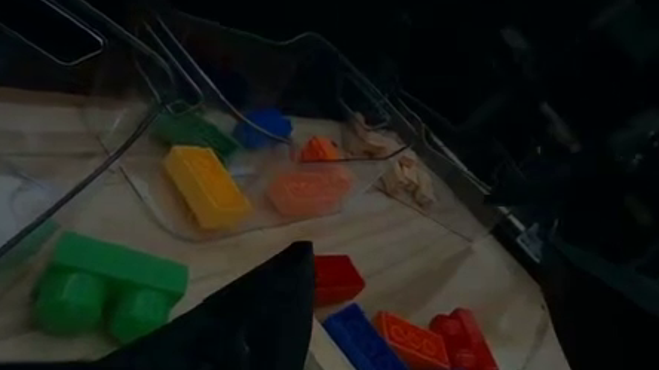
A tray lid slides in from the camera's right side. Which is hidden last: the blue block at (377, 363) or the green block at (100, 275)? The green block
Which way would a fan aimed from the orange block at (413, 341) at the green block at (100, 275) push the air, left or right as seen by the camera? Left
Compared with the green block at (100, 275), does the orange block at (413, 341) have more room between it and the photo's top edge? Yes
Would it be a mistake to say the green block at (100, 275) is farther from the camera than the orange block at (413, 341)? Yes
